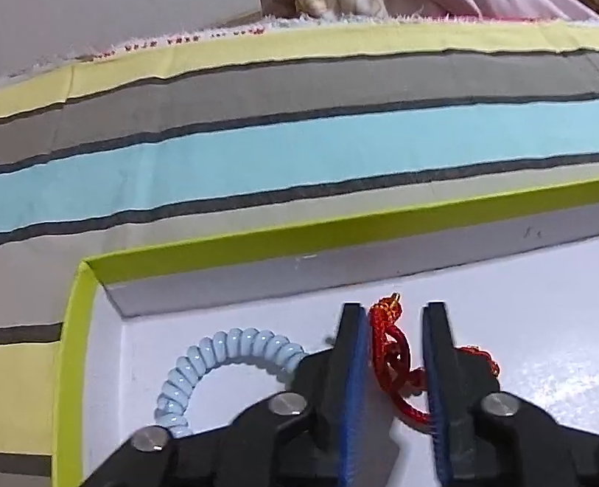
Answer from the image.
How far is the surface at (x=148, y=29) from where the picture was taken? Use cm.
Close to 107.8 centimeters.
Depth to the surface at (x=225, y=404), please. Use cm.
That's 13.7 centimeters.
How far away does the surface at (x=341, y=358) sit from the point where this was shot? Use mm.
I'd estimate 96 millimeters.
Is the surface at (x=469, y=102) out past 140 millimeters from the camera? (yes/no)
yes
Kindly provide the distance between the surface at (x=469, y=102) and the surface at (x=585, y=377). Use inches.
The distance is about 6.2 inches.
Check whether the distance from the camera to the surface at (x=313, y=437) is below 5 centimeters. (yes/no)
no
